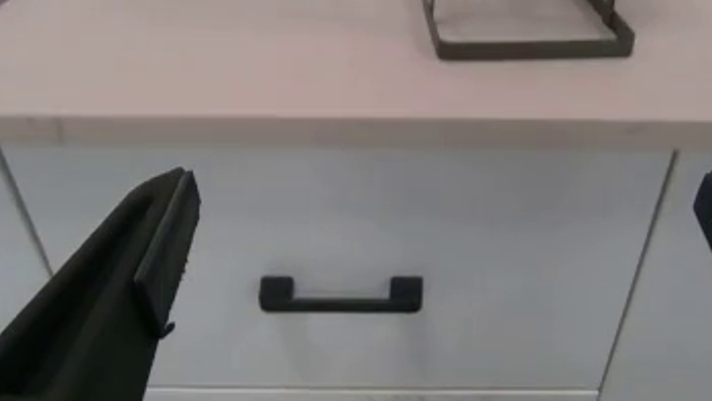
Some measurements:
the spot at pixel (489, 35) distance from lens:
37.8 centimeters
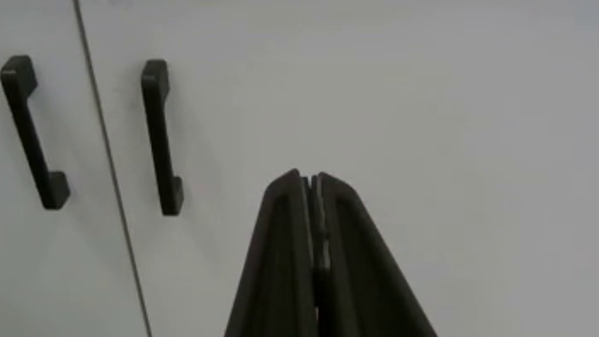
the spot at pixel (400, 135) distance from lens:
36.2 centimeters
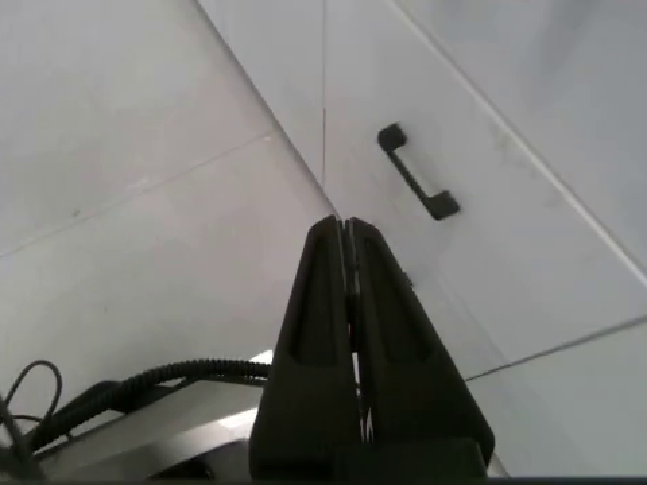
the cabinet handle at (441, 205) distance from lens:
44.3 centimeters
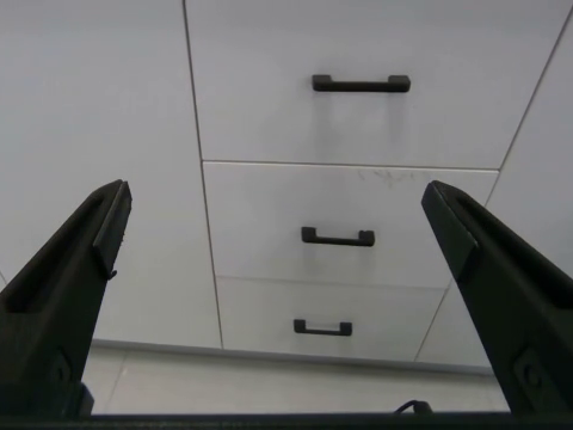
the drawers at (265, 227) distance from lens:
55.8 centimeters
